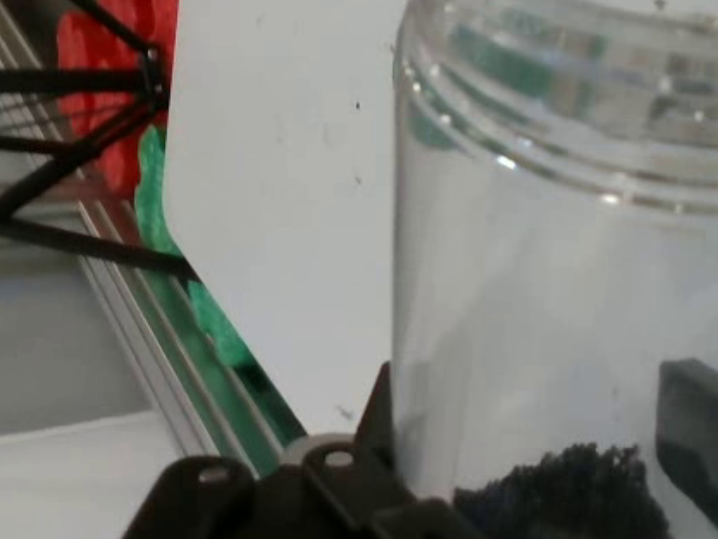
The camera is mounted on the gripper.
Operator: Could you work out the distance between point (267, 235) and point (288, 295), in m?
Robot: About 0.043 metres.
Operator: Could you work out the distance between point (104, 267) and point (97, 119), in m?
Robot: About 0.173 metres.
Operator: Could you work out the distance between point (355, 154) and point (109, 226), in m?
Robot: About 0.610 metres.
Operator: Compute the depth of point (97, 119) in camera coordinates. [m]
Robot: About 1.096 metres.
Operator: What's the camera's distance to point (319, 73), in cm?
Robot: About 54.7 centimetres.
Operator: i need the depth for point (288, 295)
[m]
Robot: About 0.607 metres.
